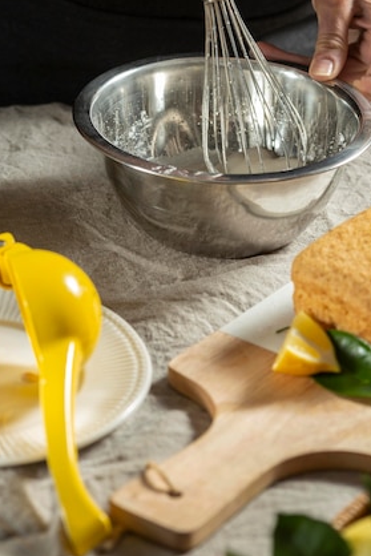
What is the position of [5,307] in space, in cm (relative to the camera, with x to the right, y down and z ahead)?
(-16, 3, 95)

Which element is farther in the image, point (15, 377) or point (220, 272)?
point (220, 272)

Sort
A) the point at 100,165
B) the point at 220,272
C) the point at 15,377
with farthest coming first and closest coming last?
1. the point at 100,165
2. the point at 220,272
3. the point at 15,377

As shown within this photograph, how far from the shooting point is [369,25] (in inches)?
47.4

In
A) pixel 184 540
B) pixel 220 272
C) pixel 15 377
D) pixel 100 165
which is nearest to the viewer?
pixel 184 540

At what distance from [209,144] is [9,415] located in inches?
18.2

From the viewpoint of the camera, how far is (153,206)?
40.7 inches

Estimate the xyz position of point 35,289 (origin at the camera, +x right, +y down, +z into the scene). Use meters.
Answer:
(-0.12, 0.01, 0.82)

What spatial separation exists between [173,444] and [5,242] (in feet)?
0.71

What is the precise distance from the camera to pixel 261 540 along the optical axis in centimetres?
73

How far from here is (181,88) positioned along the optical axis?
119 cm

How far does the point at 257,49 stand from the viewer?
3.60 feet

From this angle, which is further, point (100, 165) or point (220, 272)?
point (100, 165)

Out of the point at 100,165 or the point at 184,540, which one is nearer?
the point at 184,540

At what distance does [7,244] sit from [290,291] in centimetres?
28

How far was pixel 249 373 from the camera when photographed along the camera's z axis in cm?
88

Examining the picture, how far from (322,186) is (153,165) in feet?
0.55

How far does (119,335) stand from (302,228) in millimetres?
263

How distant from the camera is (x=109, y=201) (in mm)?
1187

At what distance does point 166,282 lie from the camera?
104 centimetres

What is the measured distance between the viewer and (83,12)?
137 cm

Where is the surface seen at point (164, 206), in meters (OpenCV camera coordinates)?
(-0.02, -0.07, 1.02)

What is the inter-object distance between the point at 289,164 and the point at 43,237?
0.27m
